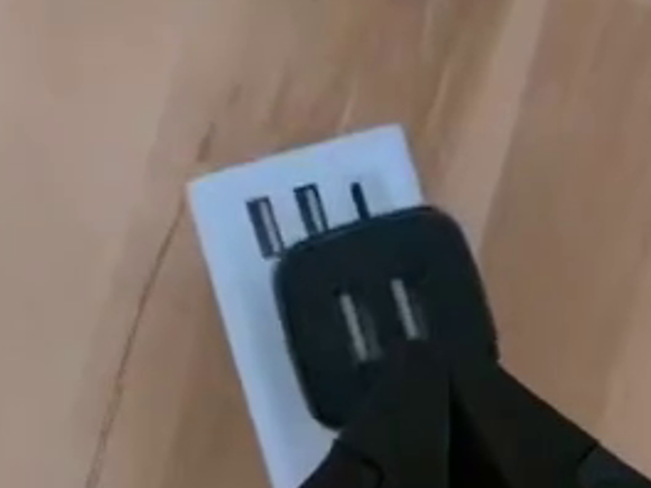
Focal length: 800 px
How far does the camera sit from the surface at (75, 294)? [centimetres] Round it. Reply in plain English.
Around 20 cm.
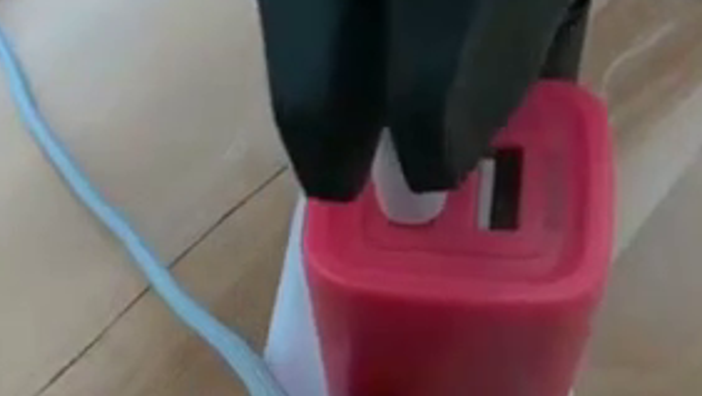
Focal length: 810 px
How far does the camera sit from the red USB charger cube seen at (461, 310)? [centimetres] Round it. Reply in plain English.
Around 9 cm.
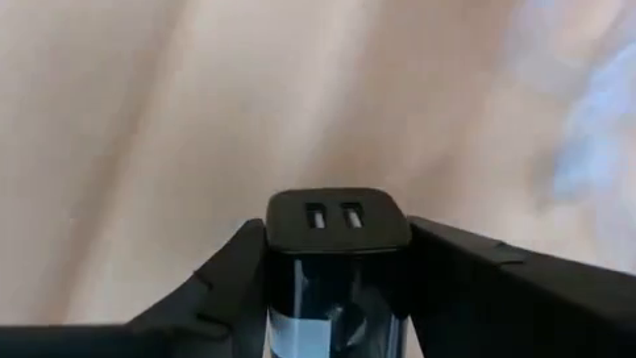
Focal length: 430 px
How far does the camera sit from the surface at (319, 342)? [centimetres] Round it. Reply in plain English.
Around 9 cm.
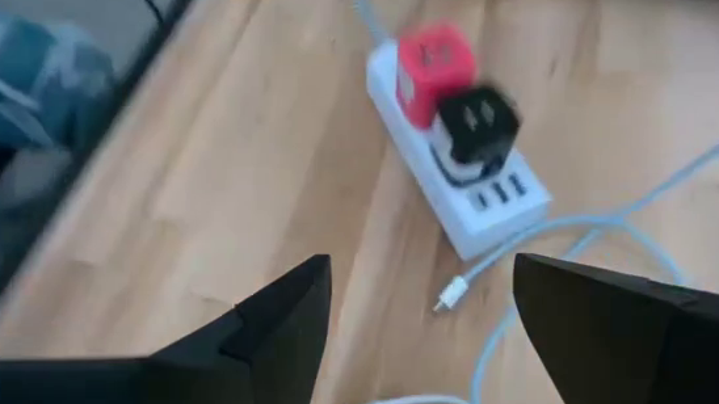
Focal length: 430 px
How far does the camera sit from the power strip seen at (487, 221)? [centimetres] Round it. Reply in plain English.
Around 21 cm.
